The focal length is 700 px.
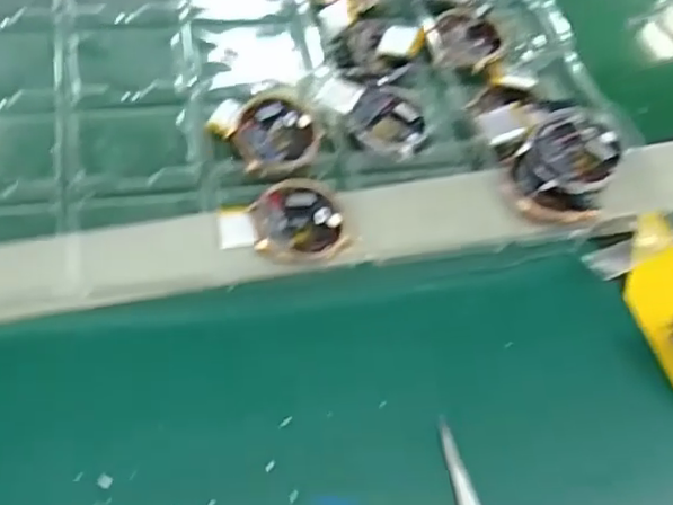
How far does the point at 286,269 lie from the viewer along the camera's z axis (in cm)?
33.4

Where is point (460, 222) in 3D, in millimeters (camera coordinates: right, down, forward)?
(58, -15, 362)

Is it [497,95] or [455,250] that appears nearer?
[455,250]

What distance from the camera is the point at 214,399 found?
0.989 ft

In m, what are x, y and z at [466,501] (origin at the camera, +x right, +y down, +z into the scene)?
(0.049, 0.100, 0.301)

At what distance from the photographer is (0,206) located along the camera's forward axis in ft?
1.036

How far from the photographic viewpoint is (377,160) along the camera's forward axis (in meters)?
0.376

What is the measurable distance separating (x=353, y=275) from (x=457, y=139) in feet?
0.334

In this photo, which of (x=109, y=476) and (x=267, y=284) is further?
(x=267, y=284)

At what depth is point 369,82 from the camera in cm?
40.3

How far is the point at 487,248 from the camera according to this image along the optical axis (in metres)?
0.358

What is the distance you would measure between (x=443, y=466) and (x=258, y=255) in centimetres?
12.1

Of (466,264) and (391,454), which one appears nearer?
(391,454)

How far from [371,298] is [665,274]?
0.462 ft

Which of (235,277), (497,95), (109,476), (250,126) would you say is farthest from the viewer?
(497,95)

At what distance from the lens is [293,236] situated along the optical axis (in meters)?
0.346

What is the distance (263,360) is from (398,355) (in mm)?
60

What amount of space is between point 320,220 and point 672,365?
16.7 cm

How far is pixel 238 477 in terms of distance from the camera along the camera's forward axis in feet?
0.950

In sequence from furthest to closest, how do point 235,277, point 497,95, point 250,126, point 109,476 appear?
point 497,95, point 250,126, point 235,277, point 109,476

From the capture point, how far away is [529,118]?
1.275 feet

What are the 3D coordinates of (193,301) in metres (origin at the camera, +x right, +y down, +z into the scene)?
(-0.067, 0.023, 0.321)

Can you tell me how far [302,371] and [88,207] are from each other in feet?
0.430
